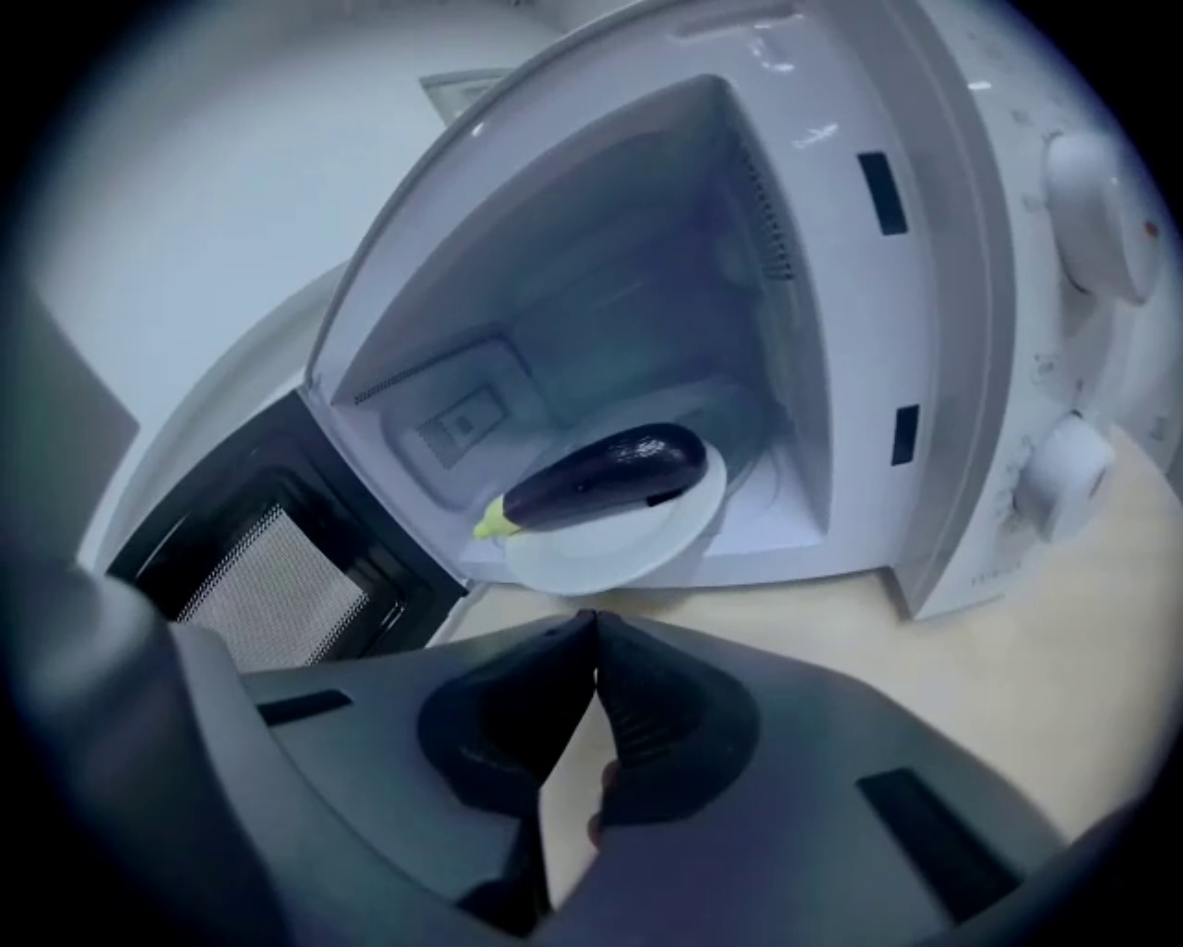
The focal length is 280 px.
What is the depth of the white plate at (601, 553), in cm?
15.2
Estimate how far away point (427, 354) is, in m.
0.23
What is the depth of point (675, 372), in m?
0.33
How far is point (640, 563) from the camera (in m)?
0.13
